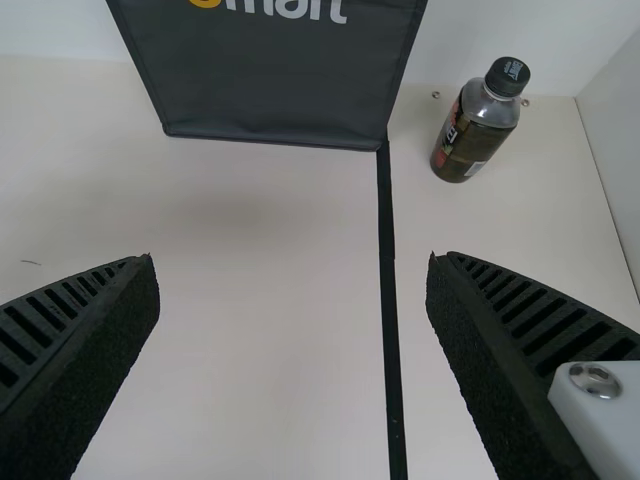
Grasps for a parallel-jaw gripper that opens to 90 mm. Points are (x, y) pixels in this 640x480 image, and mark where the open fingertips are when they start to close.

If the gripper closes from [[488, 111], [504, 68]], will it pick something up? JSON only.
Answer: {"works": true}

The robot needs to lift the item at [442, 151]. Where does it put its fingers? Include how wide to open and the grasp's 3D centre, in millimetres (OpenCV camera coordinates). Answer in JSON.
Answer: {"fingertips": [[466, 79], [532, 103]], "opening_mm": 75, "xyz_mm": [193, -161, 421]}

